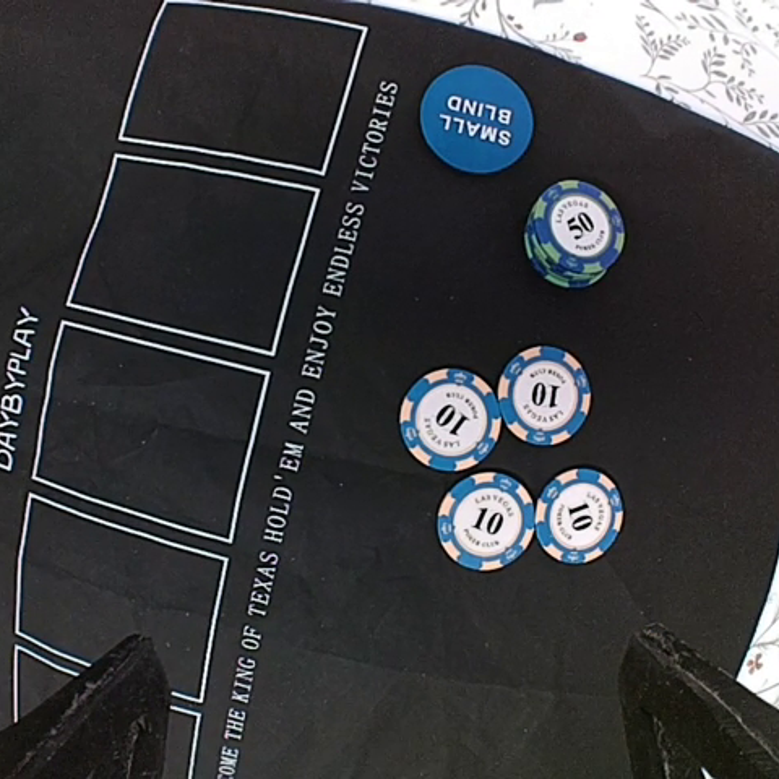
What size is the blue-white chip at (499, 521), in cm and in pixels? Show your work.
Physical size ≈ 3.9 cm
Edge pixels: (438, 521), (533, 521)
Apparent size = 533 - 438 = 95 px
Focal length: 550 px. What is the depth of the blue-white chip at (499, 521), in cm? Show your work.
Distance from the camera = focal length × physical size / apparent size = 550 × 3.9 / 95 = 22.6 cm
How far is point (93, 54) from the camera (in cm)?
20.5
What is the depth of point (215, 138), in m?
0.21
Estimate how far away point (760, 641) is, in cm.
22.2
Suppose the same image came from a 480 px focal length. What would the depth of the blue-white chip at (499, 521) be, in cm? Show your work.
Distance from the camera = focal length × physical size / apparent size = 480 × 3.9 / 95 = 19.7 cm
